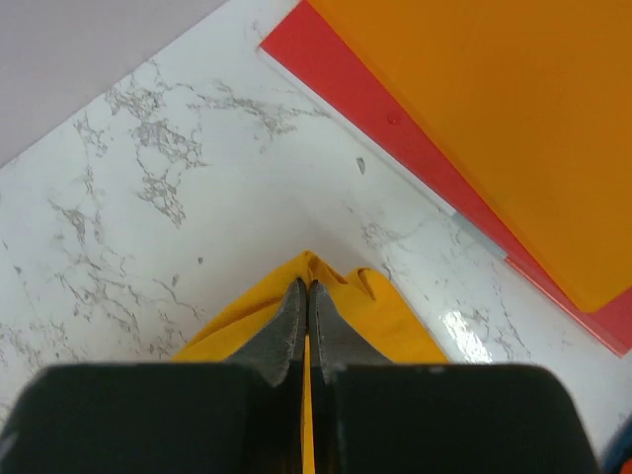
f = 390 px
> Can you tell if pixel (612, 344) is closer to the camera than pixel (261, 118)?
Yes
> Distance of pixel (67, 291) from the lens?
Looks like 31.9 cm.
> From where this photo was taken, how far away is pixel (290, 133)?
Estimated at 29.3 cm.
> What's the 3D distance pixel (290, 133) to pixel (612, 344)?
About 25.1 cm, straight-line.
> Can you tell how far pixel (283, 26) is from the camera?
Close to 28.5 cm.
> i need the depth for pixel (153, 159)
It's roughly 31.3 cm from the lens.
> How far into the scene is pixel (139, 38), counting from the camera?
Close to 29.9 cm.
